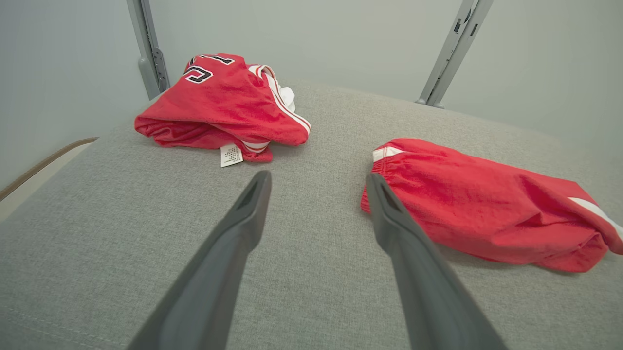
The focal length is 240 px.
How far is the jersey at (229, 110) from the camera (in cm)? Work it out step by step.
Actual size ≈ 16.8 cm
Endpoints: (167, 89), (308, 138)
Apparent size = √((308 − 167)² + (138 − 89)²) = 149 px
Distance from the camera = focal length × actual size ÷ apparent size = 240 × 16.8 ÷ 149 = 27.1 cm
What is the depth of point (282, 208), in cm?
24.3
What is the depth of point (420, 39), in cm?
73.5
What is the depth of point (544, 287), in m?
0.220
